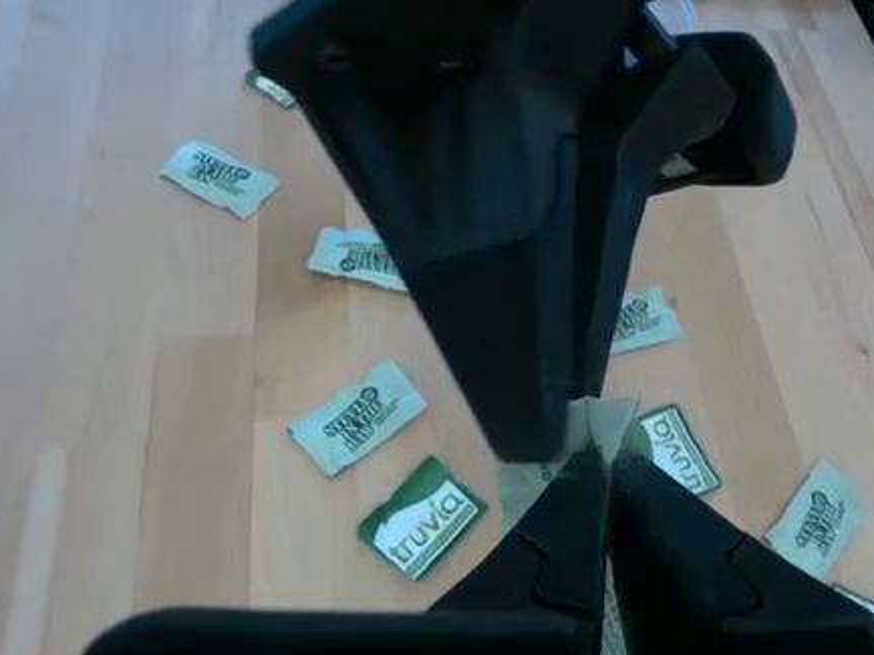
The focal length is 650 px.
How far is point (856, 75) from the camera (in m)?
0.504
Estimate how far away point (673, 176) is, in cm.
19.2
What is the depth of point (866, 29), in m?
0.534
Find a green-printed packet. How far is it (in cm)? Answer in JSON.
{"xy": [421, 520], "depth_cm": 30.4}
